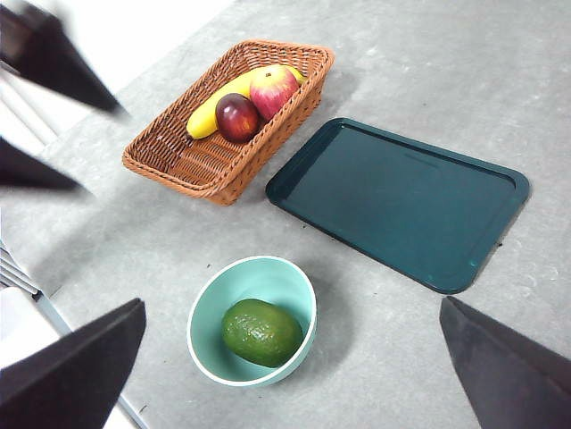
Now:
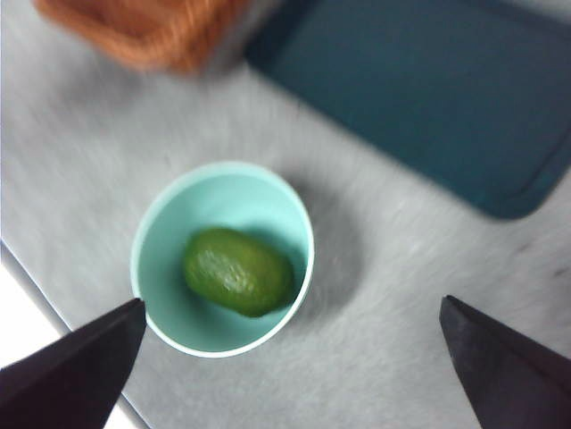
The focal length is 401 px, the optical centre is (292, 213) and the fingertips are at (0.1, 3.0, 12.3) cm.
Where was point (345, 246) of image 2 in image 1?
[340, 317]
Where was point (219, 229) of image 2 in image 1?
[251, 299]
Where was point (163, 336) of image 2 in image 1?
[202, 368]
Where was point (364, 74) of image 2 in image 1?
[348, 201]
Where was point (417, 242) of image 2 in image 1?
[391, 312]
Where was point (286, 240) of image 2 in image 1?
[296, 311]
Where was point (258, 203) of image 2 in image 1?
[277, 285]
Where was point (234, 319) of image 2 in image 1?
[257, 368]
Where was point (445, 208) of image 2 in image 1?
[409, 287]
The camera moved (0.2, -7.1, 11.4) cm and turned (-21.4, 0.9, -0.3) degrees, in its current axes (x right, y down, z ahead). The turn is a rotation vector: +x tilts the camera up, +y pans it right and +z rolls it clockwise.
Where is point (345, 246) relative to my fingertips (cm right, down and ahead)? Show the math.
Same point in image 1: (340, 317)
Lens distortion: small
Without the rotation = (340, 317) rotated by (21.4, -0.9, 0.3) degrees = (332, 165)
Parallax in y = 165 - 246 = -81 px
Pixels from centre = 165 - 213 = -48 px
Depth = (focal length × move down - pixels from centre × move ahead) / parallax = (401 × (-7.1) - (-48) × 11.4) / (-81) = (-2847.1 - (-547.2)) / (-81) = -2299.9 / (-81) = 28.4 cm
Right of the camera = (x - centre x) × depth / focal length = (345 - 292) × 28.4 / 401 = 3.8 cm
Down from the camera = (y - centre y) × depth / focal length = (246 - 213) × 28.4 / 401 = 2.3 cm
Offset = (right, down, depth) - fingertips = (3.8, 2.3, 28.4) - (0.1, 3.0, 12.3) = (3.7, -0.7, 16.1) cm
Is that point where the fingertips would close? no
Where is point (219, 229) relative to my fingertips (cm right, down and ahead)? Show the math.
Same point in image 1: (251, 299)
Lens distortion: small
Without the rotation = (251, 299) rotated by (21.4, -0.9, 0.3) degrees = (245, 147)
Parallax in y = 147 - 229 = -82 px
Pixels from centre = 147 - 213 = -66 px
Depth = (focal length × move down - pixels from centre × move ahead) / parallax = (401 × (-7.1) - (-66) × 11.4) / (-82) = (-2847.1 - (-752.4)) / (-82) = -2094.7 / (-82) = 25.5 cm
Right of the camera = (x - centre x) × depth / focal length = (219 - 292) × 25.5 / 401 = -4.6 cm
Down from the camera = (y - centre y) × depth / focal length = (229 - 213) × 25.5 / 401 = 1.0 cm
Offset = (right, down, depth) - fingertips = (-4.6, 1.0, 25.5) - (0.1, 3.0, 12.3) = (-4.7, -2.0, 13.2) cm
Is that point where the fingertips would close? no
